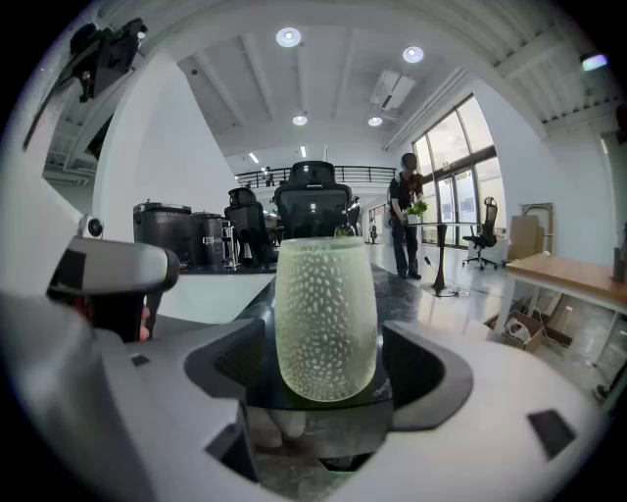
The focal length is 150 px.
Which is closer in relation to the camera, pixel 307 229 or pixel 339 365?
pixel 339 365

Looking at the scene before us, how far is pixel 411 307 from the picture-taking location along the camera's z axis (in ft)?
0.598

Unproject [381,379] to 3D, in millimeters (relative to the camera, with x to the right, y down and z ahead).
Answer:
(52, 103, 88)

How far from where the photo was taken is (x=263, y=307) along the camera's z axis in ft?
0.702

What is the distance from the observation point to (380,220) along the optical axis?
5.769m

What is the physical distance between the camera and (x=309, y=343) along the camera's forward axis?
0.227ft

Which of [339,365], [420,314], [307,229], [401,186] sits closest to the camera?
[339,365]

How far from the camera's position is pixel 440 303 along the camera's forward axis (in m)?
0.180

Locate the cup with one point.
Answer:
[324,319]

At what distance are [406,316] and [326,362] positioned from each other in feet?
0.487

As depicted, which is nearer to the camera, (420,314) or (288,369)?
(288,369)

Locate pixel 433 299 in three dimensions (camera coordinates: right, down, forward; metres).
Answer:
(0.188, 0.081, 0.193)

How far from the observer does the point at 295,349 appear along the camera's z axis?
7.2cm

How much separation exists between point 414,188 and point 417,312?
1.894m

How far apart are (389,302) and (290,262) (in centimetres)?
19.5

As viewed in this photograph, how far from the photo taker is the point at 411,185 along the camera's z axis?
4.956 ft

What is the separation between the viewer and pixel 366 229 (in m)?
6.264

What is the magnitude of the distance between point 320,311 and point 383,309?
0.159 metres
